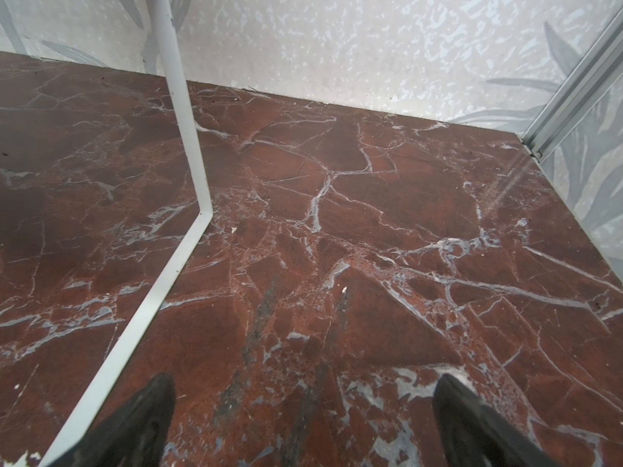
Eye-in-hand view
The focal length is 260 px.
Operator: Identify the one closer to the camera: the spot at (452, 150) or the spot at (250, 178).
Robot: the spot at (250, 178)
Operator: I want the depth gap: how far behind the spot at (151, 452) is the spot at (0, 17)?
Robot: 284 mm
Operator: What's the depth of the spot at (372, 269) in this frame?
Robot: 215 mm
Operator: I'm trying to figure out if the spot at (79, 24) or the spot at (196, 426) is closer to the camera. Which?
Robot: the spot at (196, 426)
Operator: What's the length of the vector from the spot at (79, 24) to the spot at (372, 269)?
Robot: 513 mm
